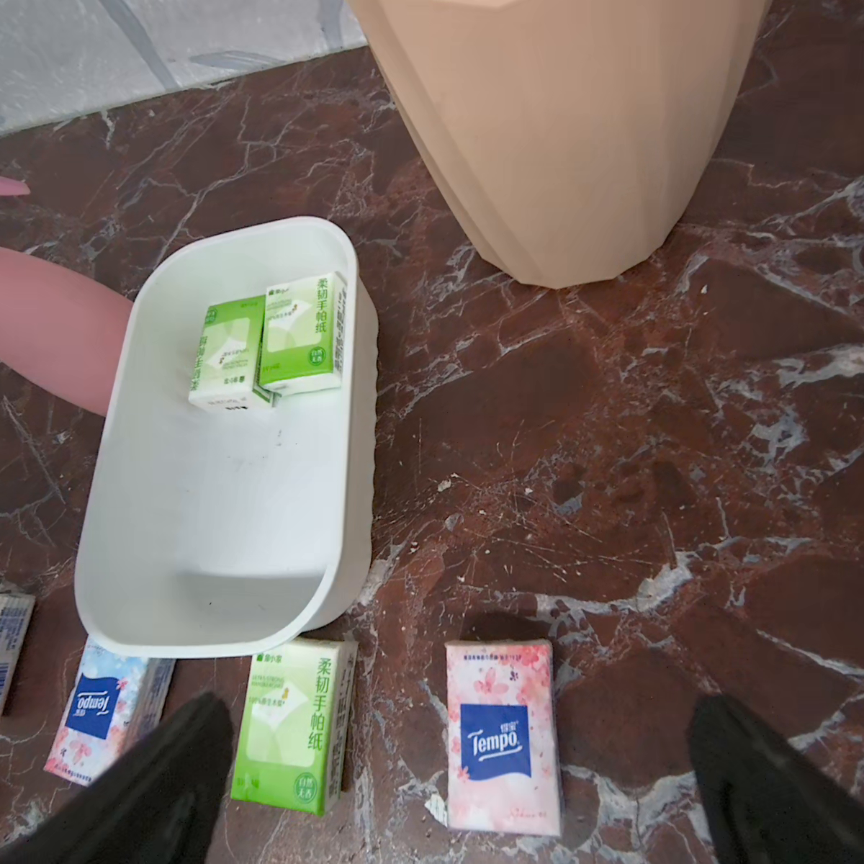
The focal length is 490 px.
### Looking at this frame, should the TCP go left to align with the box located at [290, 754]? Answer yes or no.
Yes

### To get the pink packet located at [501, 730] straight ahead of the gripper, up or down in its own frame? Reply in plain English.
To aim directly at the pink packet located at [501, 730], the end effector must shift, in its own frame, down.

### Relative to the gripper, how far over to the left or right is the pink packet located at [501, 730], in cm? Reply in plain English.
Relative to the jaws, the side-to-side position of the pink packet located at [501, 730] is 2 cm right.

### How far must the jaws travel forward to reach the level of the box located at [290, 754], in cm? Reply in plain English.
The box located at [290, 754] lies ahead of the gripper tips, along the gripper axis, by 9 cm.

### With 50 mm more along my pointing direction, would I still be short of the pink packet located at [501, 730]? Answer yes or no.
Yes

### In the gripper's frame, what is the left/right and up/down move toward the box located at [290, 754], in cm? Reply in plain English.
In gripper coordinates, pointing the fingers straight at the box located at [290, 754] calls for a shift of 9 cm left and 16 cm down.

